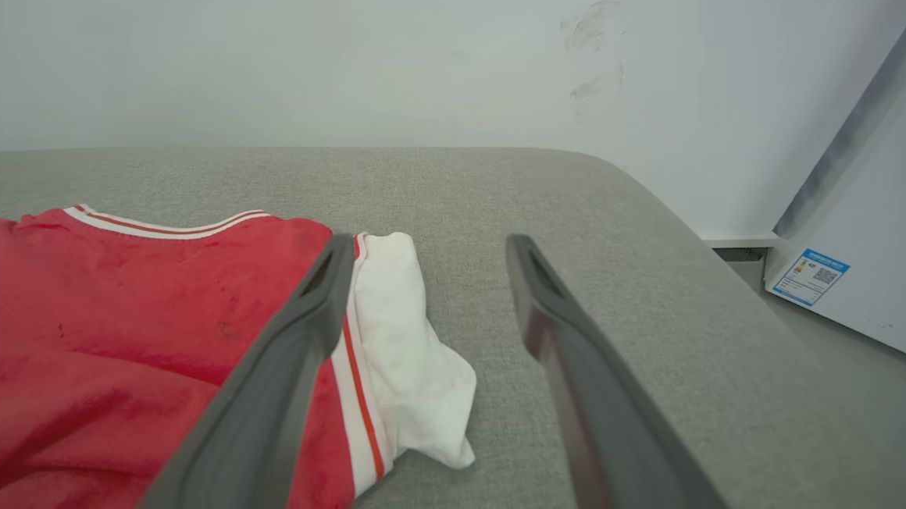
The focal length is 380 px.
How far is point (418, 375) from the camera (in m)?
0.180
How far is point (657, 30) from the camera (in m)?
0.550
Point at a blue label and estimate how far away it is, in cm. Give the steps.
Location: (808, 276)
Edge pixels: (786, 299), (828, 256)
Size in the image = √((828 - 786)² + (299 - 256)²) = 60 px
Physical size ≈ 11.3 cm
Depth = focal length · physical size / size in the image = 380 · 11.3 / 60 = 71.6 cm
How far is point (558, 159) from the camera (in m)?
0.442
